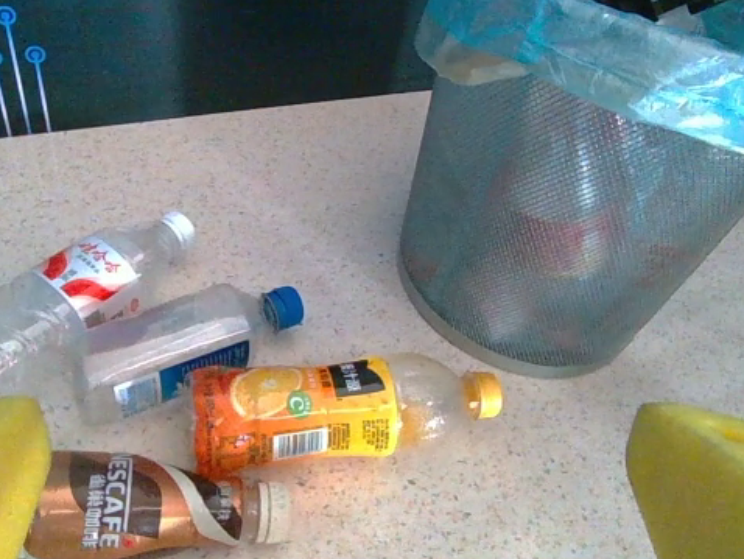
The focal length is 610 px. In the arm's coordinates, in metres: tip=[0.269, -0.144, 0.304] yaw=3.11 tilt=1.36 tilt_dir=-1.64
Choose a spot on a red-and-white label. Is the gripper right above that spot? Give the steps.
Red-and-white label: at (86, 273)
Where the gripper would land: below the image
Offset right in the image ~ -0.131 m
Offset up in the image ~ 0.233 m
Image right, in the arm's axes = (cos(yaw), sin(yaw)) = (cos(3.11), sin(3.11)) = (-1.000, 0.032)
Image up, in the arm's axes = (-sin(yaw), cos(yaw)) = (-0.032, -1.000)
Move = offset right * image right + offset up * image up = -0.131 * (-1.000, 0.032) + 0.233 * (-0.032, -1.000) = (0.124, -0.237) m
New position = tip + move = (0.269, -0.144) + (0.124, -0.237) = (0.393, -0.381) m
Distance to move = sqrt(0.124**2 + (-0.237)**2) = 0.267 m
Lined up (within 0.02 m)? 0.267 >= 0.02, so no
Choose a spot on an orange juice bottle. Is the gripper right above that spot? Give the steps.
Orange juice bottle: at (374, 405)
Where the gripper would land: below the image
Offset right in the image ~ 0.062 m
Offset up in the image ~ 0.158 m
Image right, in the arm's axes = (cos(yaw), sin(yaw)) = (cos(3.11), sin(3.11)) = (-1.000, 0.032)
Image up, in the arm's axes = (-sin(yaw), cos(yaw)) = (-0.032, -1.000)
Move = offset right * image right + offset up * image up = 0.062 * (-1.000, 0.032) + 0.158 * (-0.032, -1.000) = (-0.067, -0.156) m
New position = tip + move = (0.269, -0.144) + (-0.067, -0.156) = (0.202, -0.300) m
Distance to move = sqrt((-0.067)**2 + (-0.156)**2) = 0.170 m
Lined up (within 0.02 m)? 0.170 >= 0.02, so no
